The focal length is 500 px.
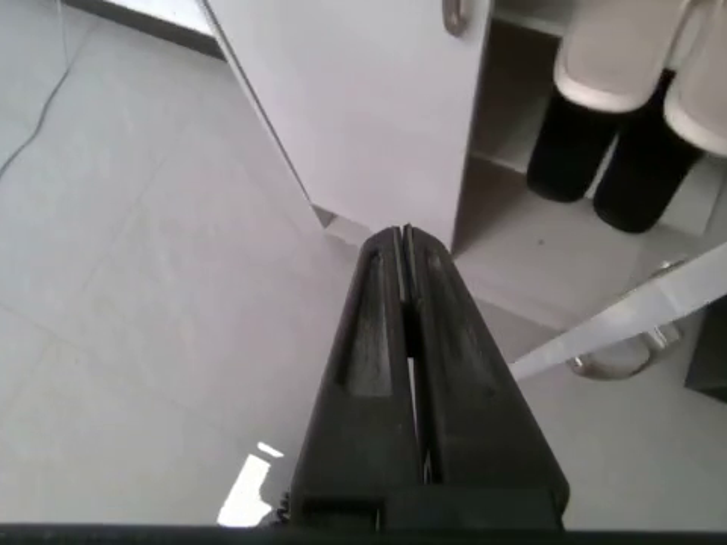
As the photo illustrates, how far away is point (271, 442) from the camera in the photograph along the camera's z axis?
3.063 ft

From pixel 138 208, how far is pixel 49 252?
0.226m

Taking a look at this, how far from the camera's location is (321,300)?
99.7 centimetres

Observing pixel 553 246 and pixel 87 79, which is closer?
pixel 553 246

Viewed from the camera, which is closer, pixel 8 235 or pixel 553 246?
pixel 553 246

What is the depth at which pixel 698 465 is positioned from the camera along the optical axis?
82.6cm

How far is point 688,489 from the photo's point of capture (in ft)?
2.681

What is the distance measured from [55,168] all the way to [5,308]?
14.01 inches

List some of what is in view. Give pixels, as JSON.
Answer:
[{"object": "door handle", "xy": [456, 15]}, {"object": "black slippers", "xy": [597, 159]}]

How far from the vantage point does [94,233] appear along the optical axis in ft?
3.715

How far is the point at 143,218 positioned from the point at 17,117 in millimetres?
520

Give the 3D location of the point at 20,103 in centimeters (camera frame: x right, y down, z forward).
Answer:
(-90.7, -44.7, 130.6)

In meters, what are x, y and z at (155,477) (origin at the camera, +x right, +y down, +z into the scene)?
(-0.399, 0.393, 0.947)

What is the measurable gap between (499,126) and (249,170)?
64.4 centimetres

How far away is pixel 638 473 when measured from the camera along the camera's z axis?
2.741 ft

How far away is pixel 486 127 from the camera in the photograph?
2.182 ft

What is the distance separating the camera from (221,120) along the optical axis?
116.7cm
